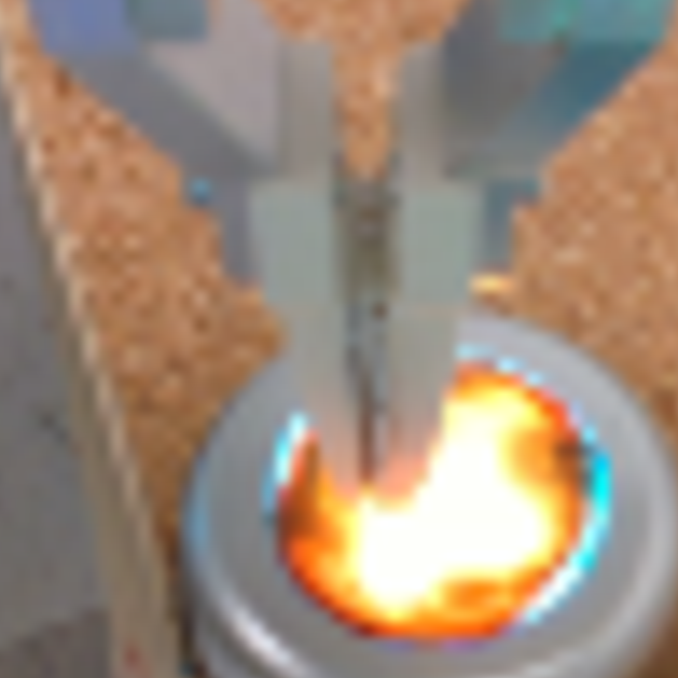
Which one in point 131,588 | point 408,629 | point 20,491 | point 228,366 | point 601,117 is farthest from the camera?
point 20,491

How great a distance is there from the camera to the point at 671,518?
186mm

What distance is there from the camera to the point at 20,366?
1242 millimetres

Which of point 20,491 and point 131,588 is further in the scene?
point 20,491

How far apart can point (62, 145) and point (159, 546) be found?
0.090 m

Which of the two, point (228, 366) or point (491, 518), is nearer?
point (491, 518)

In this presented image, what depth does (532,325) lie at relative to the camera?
0.205 metres

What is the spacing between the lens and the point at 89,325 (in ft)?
0.830

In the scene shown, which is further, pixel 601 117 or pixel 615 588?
pixel 601 117

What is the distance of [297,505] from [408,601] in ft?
0.060

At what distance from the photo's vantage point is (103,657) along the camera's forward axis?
1.441 m

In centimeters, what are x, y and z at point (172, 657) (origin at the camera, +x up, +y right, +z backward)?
(-4.9, -2.6, -22.4)

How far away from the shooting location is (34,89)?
28.6cm

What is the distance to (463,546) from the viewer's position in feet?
0.568

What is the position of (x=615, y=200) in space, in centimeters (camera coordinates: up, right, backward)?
(2.6, 5.2, -27.2)

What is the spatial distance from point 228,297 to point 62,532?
119.2 centimetres

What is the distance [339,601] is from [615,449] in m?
0.044

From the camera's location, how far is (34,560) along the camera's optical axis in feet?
4.618

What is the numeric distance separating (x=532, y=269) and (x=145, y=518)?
0.275 ft

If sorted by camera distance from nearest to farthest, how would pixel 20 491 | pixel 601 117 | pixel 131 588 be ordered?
pixel 601 117 → pixel 131 588 → pixel 20 491

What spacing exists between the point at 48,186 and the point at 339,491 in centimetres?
11.6

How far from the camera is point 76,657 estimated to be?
1436 mm

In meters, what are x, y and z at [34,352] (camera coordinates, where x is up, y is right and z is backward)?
(-0.012, -0.255, -1.241)
